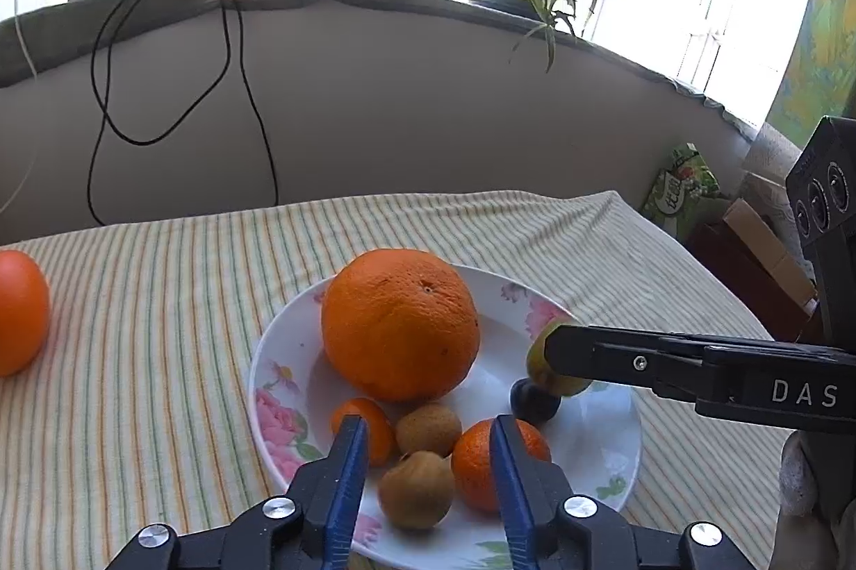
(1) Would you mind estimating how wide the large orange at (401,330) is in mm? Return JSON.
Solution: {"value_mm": 67}
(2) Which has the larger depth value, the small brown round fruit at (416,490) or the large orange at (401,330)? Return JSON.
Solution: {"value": "large orange"}
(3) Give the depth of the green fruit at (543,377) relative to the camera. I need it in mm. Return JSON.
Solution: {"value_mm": 174}
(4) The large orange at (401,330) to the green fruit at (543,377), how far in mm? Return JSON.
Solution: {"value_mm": 63}
